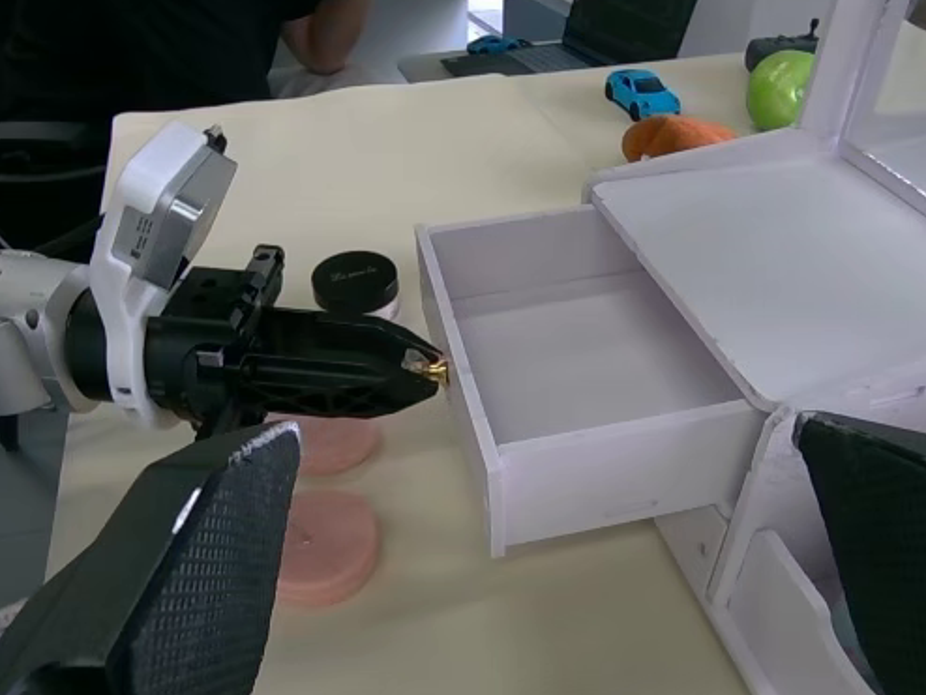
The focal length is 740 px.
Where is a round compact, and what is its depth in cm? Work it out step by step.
Location: (357, 283)
Edge pixels: (313, 285), (398, 285)
Apparent size = 398 - 313 = 85 px
True size ≈ 5.1 cm
Depth = focal length · true size / apparent size = 740 · 5.1 / 85 = 44.4 cm
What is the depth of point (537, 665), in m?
0.29
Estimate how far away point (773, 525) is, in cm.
26.3
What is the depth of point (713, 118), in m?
0.70
